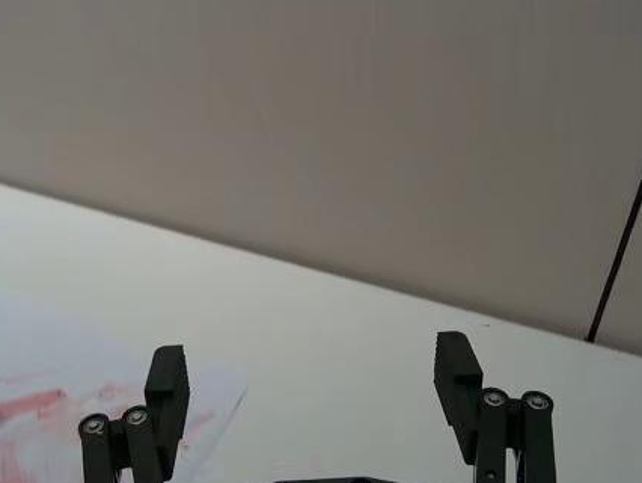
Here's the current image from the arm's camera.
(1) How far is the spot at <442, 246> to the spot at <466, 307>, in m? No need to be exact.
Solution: The distance is about 0.05 m.
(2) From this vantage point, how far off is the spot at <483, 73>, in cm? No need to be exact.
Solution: Approximately 37 cm.
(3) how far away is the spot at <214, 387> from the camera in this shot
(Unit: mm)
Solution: Estimated at 356 mm.
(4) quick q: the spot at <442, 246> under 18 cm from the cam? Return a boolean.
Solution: false
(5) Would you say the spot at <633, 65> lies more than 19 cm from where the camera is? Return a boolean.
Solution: true
